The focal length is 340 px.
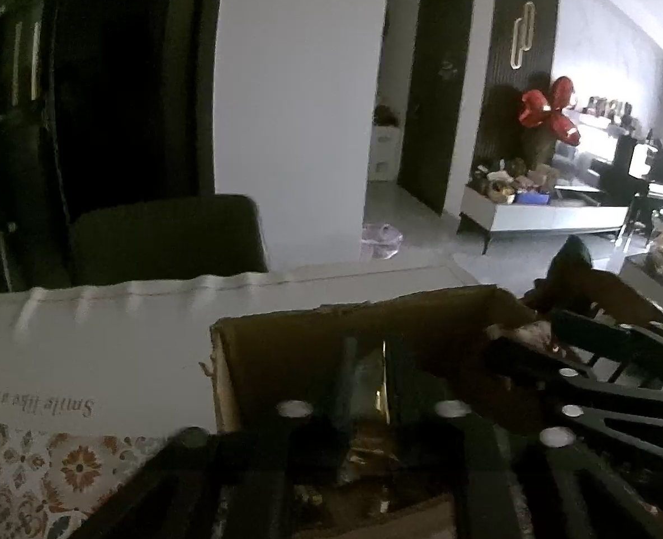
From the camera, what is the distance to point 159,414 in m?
0.31

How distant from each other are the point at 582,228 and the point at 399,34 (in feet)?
8.86

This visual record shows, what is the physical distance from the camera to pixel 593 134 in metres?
2.30

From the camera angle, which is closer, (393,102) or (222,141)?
(222,141)

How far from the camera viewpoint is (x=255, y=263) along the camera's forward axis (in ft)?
1.93

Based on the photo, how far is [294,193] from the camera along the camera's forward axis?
1308 millimetres

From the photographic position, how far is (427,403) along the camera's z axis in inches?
3.16

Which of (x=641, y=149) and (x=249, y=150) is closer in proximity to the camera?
(x=249, y=150)

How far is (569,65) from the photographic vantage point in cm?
194.2

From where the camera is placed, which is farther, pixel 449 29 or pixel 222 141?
pixel 449 29

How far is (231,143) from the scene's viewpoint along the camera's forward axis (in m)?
1.14

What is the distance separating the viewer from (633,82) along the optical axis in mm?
2095

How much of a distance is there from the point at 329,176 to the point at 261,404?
115.2cm

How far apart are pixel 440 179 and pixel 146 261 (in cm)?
262.5

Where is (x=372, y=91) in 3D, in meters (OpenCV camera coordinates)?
(0.141, -0.671, 1.167)

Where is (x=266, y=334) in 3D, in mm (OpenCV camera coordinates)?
(-45, 44, 229)

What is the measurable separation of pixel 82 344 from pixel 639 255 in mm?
2436

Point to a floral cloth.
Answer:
(13, 481)
